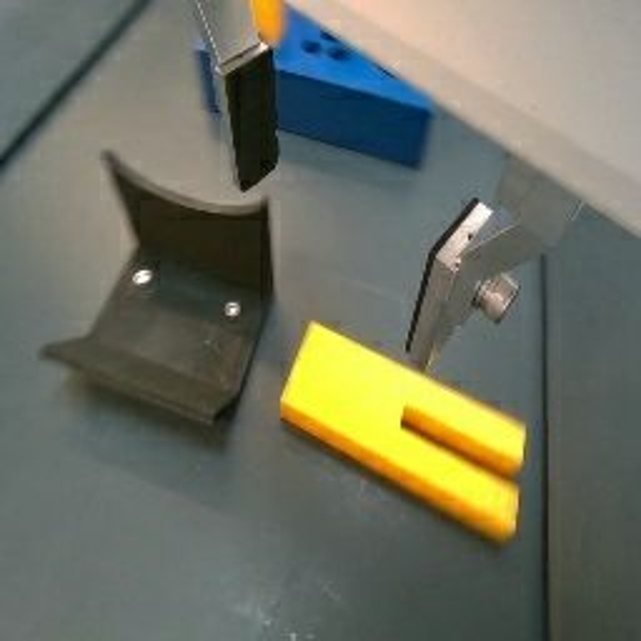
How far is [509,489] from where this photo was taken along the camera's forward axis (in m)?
0.23

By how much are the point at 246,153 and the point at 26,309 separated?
24.0 cm

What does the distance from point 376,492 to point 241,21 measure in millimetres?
207

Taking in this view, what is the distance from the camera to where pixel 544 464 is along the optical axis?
0.847 ft

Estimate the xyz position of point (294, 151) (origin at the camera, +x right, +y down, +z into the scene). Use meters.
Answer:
(-0.019, -0.126, 0.386)

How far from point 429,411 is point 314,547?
9.6 centimetres

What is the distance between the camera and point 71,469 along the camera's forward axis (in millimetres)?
251

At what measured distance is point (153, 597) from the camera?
0.22 meters

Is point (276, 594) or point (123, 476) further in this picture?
point (123, 476)

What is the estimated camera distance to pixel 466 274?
111mm

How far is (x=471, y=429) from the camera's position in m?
0.25

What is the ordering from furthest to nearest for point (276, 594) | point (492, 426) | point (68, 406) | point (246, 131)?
point (68, 406) → point (492, 426) → point (276, 594) → point (246, 131)

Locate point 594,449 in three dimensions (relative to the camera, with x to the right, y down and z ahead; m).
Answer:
(0.170, 0.058, 0.234)

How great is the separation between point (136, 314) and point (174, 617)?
0.16 meters

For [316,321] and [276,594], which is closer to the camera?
[276,594]

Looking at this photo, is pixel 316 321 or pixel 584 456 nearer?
pixel 584 456

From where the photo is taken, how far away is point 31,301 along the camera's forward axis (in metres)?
0.30

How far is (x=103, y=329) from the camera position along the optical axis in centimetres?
28.7

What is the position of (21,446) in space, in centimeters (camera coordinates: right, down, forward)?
(-19.3, 6.3, 25.6)

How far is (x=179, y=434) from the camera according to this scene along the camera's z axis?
0.860ft

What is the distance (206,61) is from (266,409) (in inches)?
10.44

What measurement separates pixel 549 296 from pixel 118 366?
0.32 m

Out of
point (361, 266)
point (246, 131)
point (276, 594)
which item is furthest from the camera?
point (361, 266)
